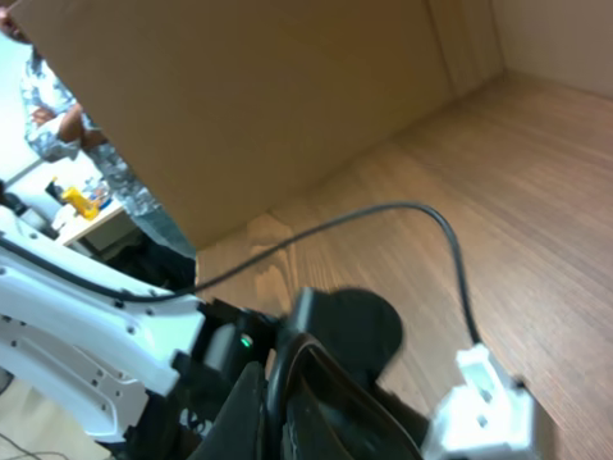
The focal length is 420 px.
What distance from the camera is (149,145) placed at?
32.73 inches

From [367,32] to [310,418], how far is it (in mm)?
840

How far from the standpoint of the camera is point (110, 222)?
2170mm

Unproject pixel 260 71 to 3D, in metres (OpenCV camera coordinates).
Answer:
(-0.089, -0.306, 0.793)

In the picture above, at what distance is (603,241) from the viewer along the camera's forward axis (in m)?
0.507

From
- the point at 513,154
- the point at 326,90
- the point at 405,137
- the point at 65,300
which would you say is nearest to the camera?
the point at 65,300

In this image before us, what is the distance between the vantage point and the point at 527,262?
1.752ft

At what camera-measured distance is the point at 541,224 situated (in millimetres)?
566

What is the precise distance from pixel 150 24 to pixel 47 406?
231.6cm

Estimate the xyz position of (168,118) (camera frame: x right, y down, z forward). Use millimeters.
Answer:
(-276, -223, 809)

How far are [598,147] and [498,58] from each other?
0.347 m

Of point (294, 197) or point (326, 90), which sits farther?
point (294, 197)

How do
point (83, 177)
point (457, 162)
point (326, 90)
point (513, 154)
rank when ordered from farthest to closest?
point (83, 177) → point (326, 90) → point (457, 162) → point (513, 154)

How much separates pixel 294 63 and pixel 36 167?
6.852ft

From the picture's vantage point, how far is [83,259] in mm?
297

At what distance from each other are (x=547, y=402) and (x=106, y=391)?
42.6 cm

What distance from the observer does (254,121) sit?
84.4cm

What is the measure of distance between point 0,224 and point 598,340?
54.3 centimetres

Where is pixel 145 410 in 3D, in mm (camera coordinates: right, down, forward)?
(-173, 193, 430)

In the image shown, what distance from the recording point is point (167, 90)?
779mm

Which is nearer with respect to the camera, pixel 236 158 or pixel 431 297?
pixel 431 297

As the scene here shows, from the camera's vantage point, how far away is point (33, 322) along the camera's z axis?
0.921 feet
